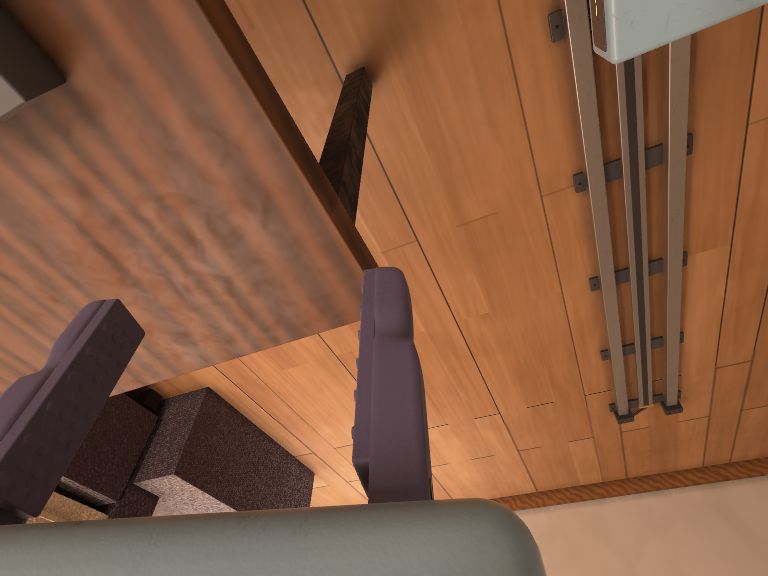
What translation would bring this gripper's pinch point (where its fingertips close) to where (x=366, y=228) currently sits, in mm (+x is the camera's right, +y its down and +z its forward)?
(-50, -188, 1175)

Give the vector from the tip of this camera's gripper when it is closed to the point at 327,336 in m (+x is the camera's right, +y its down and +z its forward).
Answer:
(-0.219, 0.192, 1.516)

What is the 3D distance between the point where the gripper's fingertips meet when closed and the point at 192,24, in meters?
0.255

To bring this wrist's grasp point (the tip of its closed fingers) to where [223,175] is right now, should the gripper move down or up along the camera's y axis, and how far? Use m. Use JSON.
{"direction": "up", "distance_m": 0.092}

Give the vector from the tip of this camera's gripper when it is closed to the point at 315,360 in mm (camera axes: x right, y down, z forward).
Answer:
(-284, 305, 1619)

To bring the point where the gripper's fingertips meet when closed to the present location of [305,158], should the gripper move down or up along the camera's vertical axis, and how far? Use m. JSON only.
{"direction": "up", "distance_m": 0.110}

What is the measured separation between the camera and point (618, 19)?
522mm

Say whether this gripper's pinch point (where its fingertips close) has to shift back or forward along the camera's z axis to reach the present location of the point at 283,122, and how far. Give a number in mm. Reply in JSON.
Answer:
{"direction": "forward", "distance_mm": 207}

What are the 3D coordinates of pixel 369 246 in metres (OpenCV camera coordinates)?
(-0.047, -0.135, 1.340)

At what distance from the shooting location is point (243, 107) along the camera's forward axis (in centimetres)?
30.0

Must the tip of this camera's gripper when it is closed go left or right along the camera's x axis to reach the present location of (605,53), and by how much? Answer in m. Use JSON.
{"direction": "right", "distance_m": 0.311}

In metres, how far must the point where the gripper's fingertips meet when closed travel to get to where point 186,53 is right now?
0.258

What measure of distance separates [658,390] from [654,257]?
0.813m

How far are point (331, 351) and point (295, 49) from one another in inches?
43.25

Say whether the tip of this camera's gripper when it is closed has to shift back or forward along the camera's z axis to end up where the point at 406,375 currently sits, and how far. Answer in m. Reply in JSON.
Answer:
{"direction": "back", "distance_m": 0.035}

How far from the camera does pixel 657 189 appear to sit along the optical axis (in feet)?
3.897

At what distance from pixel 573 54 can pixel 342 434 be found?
1.881 m

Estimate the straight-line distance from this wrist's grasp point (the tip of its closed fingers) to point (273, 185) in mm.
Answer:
254

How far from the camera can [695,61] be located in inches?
38.12

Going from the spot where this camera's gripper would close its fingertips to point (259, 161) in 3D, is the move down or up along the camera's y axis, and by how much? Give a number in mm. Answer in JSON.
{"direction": "up", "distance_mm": 101}
